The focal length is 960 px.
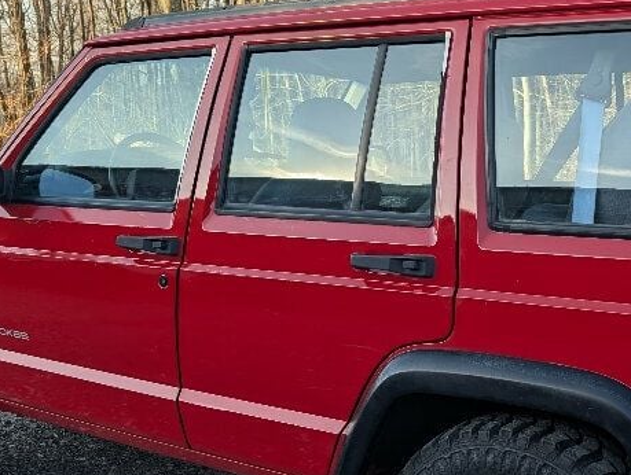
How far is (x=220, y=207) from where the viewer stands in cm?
288

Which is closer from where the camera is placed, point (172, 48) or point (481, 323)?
point (481, 323)

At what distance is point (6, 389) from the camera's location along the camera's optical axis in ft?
11.5

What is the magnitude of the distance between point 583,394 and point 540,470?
8.4 inches

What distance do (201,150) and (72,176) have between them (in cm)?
61

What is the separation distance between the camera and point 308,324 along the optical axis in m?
2.58

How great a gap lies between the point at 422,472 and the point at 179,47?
5.29 feet

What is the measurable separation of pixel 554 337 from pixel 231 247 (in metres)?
1.03

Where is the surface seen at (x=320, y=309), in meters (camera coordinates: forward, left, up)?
(2.55, -0.02, -0.19)

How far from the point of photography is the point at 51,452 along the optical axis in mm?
4468

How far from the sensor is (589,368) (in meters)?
2.07

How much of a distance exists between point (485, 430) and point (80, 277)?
1521 millimetres

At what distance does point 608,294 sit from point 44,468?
2974 mm

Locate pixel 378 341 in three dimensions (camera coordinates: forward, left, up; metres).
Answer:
(2.43, -0.16, -0.26)

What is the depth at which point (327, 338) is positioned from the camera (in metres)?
2.54

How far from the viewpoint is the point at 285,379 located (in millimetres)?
2661

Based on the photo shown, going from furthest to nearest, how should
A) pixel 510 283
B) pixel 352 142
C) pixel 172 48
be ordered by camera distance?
pixel 172 48 > pixel 352 142 > pixel 510 283

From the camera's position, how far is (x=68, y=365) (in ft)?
10.8

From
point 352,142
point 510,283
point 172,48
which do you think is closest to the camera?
point 510,283

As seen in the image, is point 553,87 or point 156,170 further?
point 156,170

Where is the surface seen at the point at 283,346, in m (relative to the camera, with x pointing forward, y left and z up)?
(2.65, 0.08, -0.30)

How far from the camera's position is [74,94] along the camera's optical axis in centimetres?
347

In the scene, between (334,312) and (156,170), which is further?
(156,170)
